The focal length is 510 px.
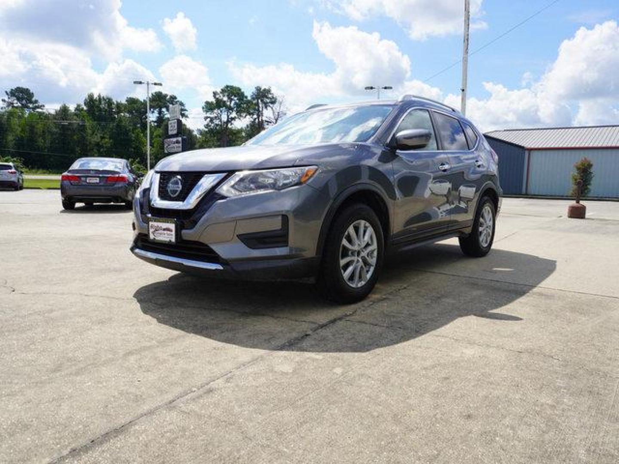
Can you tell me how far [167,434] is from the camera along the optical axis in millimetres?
2049

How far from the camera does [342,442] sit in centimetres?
202

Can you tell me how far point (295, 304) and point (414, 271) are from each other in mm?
1869

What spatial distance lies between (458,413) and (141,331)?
2013 millimetres

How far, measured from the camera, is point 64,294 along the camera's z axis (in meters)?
4.12

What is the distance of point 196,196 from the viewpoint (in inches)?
142

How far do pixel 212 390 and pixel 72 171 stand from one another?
10947mm

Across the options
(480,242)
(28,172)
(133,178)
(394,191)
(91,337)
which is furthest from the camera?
(28,172)

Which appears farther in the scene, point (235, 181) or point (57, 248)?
point (57, 248)

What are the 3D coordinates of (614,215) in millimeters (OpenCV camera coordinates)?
(8439, -447, 14195)

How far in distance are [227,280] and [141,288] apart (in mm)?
748

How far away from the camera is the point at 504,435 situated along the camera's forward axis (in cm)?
210

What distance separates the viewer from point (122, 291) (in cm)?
432

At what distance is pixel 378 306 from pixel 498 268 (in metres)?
2.33

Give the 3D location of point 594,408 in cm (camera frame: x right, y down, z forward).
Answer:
(131, 81, 236)

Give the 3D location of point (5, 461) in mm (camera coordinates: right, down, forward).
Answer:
(-1097, 829, 1849)

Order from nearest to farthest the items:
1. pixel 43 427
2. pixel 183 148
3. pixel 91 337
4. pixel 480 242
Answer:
pixel 43 427 < pixel 91 337 < pixel 480 242 < pixel 183 148

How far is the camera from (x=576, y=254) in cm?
679

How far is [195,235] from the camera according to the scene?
3566mm

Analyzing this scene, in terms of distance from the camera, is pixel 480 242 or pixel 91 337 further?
pixel 480 242

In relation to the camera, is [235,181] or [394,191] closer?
[235,181]

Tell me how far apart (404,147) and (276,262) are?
1637mm

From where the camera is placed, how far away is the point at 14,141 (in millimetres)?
79062
